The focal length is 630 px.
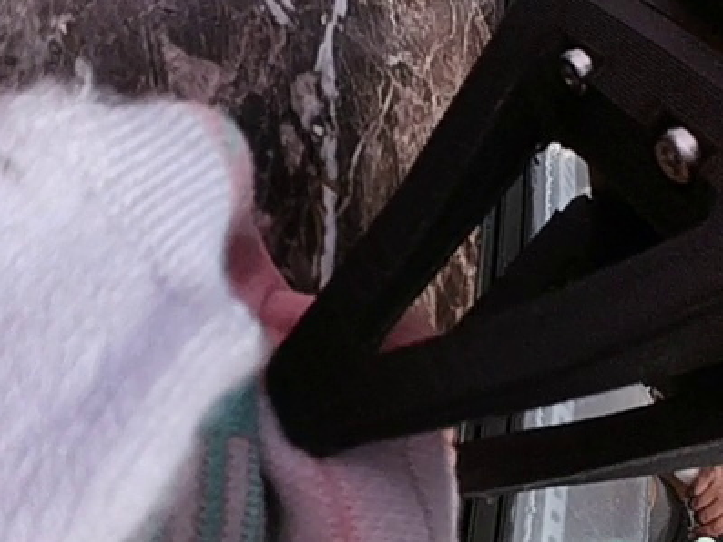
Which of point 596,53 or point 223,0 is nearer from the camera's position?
point 596,53

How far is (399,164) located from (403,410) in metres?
0.10

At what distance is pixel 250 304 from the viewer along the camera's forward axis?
0.313 ft

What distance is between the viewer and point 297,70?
5.18 inches

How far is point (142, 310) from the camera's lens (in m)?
0.08

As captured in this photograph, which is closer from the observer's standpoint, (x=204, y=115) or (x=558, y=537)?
(x=204, y=115)

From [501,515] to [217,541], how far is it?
0.536 ft

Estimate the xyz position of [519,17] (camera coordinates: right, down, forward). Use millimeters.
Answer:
(23, -37, 85)

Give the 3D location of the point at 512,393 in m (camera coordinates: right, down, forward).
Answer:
(0.018, 0.015, 0.073)

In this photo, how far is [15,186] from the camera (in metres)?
0.07

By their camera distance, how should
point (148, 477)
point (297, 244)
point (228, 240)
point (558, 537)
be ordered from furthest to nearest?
point (558, 537) > point (297, 244) > point (228, 240) > point (148, 477)

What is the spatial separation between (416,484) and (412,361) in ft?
0.06

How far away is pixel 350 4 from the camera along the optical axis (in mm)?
156

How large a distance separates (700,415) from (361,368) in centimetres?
6.2

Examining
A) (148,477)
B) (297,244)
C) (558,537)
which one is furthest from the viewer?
(558,537)

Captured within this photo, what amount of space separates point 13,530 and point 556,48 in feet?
0.30

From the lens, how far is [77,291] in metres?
0.07

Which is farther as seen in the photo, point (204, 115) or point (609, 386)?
point (204, 115)

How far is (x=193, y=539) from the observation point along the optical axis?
68 mm

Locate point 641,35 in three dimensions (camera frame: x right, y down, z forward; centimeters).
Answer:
(3.7, -3.2, 7.4)

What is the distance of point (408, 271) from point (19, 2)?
68 millimetres

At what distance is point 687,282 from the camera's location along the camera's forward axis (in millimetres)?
63

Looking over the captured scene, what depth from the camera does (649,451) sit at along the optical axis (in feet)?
0.32
